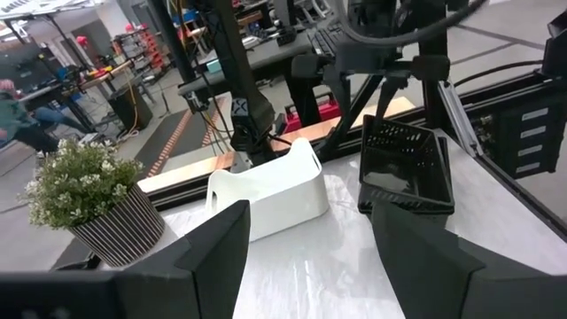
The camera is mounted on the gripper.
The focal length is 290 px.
Measure the sideways offset of the black basket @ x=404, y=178 from the jaws.
A: left: 173 mm B: right: 173 mm
Answer:
B
Estimate how much forward motion is left before the fingertips come level with the black basket.
A: 150 mm B: 315 mm
Answer:
B
